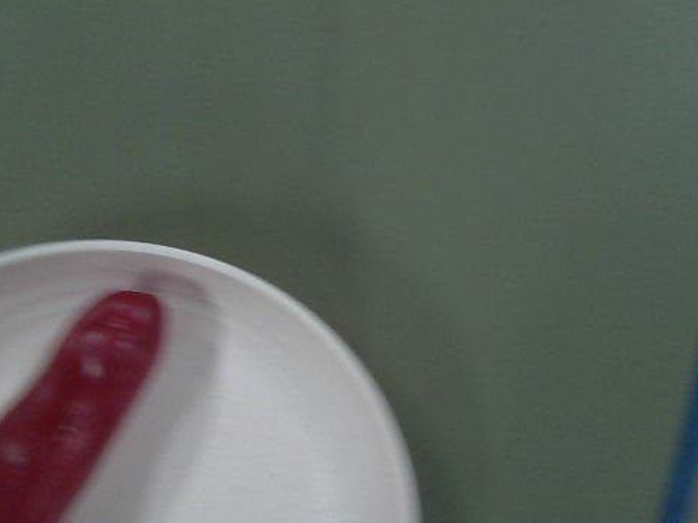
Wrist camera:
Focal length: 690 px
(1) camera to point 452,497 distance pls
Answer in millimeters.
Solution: Approximately 226 millimeters.
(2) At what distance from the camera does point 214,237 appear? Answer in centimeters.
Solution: Approximately 23 centimeters.
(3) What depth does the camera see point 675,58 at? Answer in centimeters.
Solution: Approximately 23 centimeters.
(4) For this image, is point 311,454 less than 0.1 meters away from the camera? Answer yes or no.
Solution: No.
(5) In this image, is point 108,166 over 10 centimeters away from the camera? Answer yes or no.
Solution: Yes.
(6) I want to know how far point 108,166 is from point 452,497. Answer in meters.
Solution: Approximately 0.16 meters.
